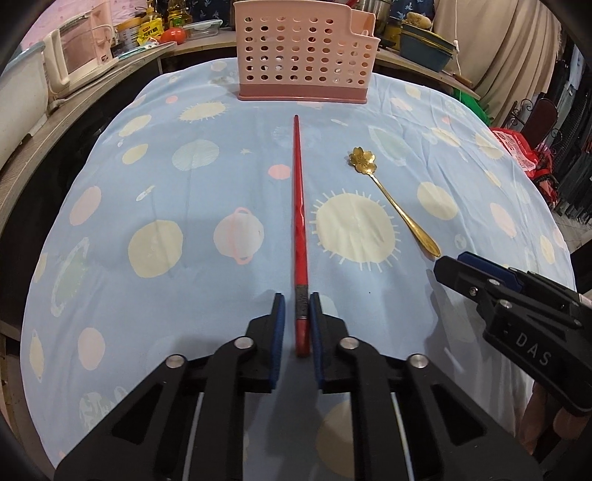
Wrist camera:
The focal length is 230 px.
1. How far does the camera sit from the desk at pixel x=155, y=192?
16.4 cm
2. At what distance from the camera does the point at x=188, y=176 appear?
17.6 cm
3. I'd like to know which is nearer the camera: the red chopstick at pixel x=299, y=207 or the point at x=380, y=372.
The point at x=380, y=372
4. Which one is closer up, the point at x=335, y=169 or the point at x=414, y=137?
The point at x=335, y=169
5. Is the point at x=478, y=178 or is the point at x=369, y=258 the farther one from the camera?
The point at x=478, y=178
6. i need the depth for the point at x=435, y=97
32.8 cm
